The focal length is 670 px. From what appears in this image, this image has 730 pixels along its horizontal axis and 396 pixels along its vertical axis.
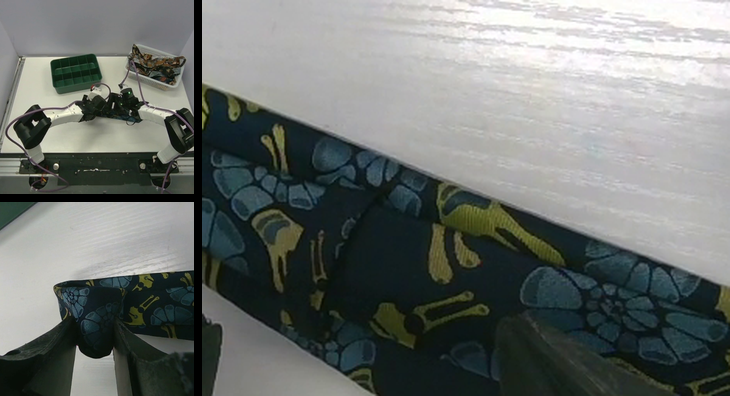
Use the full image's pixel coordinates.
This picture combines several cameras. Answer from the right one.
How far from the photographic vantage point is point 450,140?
179mm

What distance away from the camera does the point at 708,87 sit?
0.154 meters

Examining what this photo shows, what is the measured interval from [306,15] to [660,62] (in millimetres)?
97

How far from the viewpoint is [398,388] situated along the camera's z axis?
18.4 centimetres

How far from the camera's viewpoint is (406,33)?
0.590 feet

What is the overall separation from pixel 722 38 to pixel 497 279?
0.072 m

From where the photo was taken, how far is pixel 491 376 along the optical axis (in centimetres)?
17.1

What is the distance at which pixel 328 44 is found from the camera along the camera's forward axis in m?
0.189

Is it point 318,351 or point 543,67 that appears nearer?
point 543,67

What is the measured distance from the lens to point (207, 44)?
20.7 cm

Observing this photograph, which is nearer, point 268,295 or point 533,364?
point 533,364

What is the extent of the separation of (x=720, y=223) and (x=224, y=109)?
0.142 meters

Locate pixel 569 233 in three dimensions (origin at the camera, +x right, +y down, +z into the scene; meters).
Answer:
(0.024, 0.009, 0.165)

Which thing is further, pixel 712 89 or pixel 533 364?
pixel 712 89

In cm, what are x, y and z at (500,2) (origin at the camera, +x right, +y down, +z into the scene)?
(0.8, -4.7, 16.9)

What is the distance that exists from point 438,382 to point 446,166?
0.058m

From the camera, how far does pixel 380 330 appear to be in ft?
0.596
